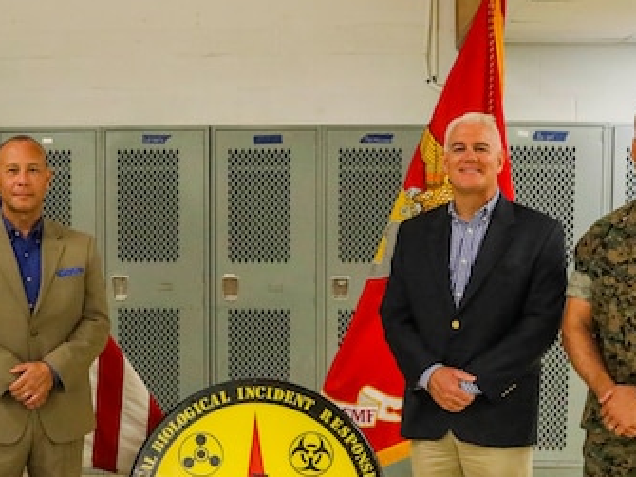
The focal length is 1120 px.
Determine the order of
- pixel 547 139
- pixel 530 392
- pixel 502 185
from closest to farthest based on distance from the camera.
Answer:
pixel 530 392 < pixel 502 185 < pixel 547 139

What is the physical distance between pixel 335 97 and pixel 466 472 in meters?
3.17

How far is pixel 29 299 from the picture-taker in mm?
3000

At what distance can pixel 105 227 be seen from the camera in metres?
5.34

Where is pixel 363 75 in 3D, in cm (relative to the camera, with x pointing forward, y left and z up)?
(575, -22, 82)

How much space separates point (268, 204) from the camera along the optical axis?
5325mm

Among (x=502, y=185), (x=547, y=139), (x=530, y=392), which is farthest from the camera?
(x=547, y=139)

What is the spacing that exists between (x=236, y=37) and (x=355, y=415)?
248 centimetres

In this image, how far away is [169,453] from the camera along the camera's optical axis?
3.36 metres

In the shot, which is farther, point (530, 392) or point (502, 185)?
point (502, 185)

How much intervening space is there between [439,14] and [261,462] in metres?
3.07

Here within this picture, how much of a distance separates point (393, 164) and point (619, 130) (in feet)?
3.39

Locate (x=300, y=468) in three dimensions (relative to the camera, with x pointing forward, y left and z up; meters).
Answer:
(3.37, 0.05, -0.70)

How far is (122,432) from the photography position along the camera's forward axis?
376 centimetres

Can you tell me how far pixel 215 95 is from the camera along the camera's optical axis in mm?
5745

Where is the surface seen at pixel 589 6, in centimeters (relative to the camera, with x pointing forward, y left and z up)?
(469, -109, 93)

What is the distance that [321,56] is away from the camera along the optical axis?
575 cm

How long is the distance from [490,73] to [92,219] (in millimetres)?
2329

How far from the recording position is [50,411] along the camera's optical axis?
2.98 m

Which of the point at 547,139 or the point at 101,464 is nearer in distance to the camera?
the point at 101,464

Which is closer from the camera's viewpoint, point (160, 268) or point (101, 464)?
point (101, 464)

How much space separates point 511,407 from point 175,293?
2779 millimetres

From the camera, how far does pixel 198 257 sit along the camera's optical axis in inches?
209
